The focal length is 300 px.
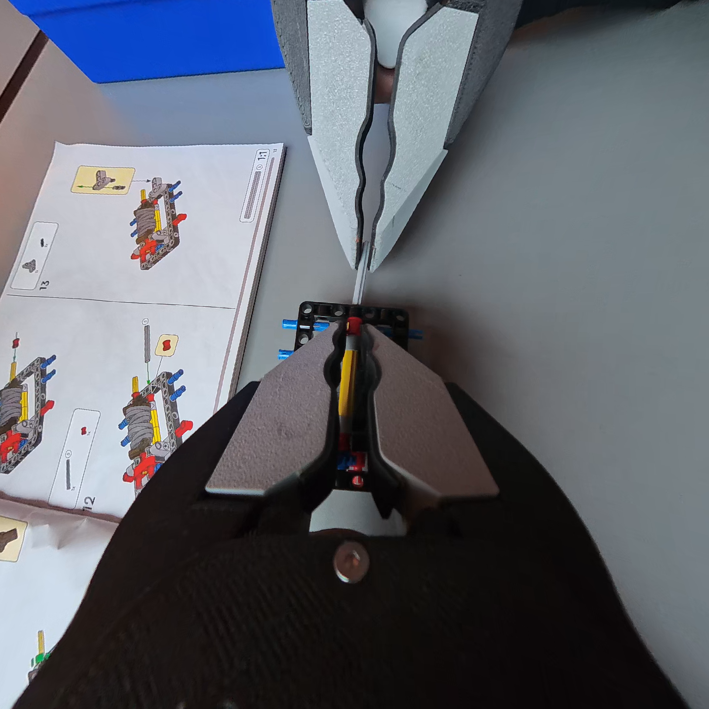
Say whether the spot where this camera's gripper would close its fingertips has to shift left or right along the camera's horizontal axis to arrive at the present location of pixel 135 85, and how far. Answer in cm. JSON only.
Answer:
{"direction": "left", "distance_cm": 19.4}

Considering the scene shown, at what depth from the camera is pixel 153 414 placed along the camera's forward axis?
0.178 m

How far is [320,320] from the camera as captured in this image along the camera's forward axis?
160 millimetres

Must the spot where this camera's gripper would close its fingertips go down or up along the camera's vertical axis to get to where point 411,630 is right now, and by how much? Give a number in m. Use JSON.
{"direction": "down", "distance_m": 0.055}

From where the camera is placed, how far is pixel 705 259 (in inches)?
6.46

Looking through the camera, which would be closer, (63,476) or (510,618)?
(510,618)

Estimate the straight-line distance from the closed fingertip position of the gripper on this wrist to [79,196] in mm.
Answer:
252

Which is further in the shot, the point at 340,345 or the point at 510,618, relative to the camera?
the point at 340,345

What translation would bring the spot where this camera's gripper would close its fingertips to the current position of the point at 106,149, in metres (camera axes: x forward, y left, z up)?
(0.088, 0.200, 0.151)

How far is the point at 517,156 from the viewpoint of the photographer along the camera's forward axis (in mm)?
196

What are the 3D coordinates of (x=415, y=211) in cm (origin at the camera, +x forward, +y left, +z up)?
(19.5, -4.0, 9.4)

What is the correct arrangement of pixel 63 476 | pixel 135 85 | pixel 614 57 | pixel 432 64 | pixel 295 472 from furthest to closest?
pixel 135 85, pixel 614 57, pixel 63 476, pixel 432 64, pixel 295 472

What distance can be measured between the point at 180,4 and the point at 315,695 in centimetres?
35.5

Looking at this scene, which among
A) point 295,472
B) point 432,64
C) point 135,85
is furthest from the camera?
point 135,85

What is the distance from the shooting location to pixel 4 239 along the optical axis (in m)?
0.236

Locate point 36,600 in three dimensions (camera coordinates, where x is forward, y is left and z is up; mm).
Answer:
(149, 160, -123)

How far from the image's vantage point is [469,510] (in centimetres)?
6.2

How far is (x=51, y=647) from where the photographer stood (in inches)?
5.67

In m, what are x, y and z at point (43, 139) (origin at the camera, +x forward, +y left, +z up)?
(0.261, 0.274, 0.189)

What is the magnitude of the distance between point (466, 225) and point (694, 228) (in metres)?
0.124

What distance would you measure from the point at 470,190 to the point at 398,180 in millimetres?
85

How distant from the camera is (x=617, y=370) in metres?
0.156

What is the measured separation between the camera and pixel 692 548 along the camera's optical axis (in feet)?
0.437

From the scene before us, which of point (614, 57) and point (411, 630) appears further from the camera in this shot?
point (614, 57)

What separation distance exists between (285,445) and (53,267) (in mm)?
261

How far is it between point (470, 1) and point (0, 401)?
323 mm
